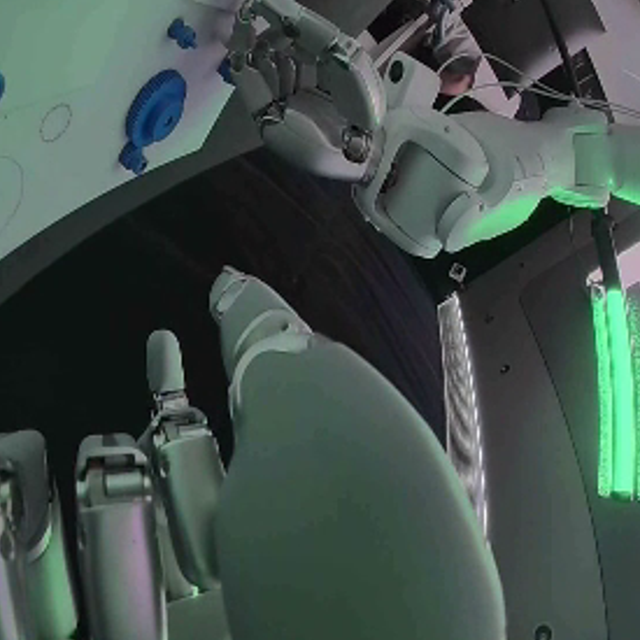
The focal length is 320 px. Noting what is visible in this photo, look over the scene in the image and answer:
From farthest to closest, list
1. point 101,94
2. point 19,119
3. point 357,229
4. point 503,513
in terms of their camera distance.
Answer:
point 357,229 → point 503,513 → point 101,94 → point 19,119

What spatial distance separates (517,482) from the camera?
143.4 centimetres

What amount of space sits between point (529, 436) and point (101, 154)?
2.000 meters

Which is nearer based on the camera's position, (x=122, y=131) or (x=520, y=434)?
(x=122, y=131)

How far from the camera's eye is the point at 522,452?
152.0cm

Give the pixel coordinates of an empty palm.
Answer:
[329, 524]

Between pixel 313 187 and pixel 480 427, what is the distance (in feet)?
4.840

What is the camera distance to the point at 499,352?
6.789ft

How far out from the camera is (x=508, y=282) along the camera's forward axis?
7.895ft

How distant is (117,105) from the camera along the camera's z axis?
0.191 meters

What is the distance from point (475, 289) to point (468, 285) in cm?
7.4

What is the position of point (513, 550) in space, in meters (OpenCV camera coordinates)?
(0.999, 0.818, 1.234)

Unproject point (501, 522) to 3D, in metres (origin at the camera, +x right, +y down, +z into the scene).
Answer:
(0.976, 0.757, 1.357)

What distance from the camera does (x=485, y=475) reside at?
1586 millimetres

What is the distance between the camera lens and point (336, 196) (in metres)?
1.847

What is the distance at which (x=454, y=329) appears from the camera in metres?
2.451

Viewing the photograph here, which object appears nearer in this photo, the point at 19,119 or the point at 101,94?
the point at 19,119

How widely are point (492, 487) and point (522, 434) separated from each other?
30.9 centimetres
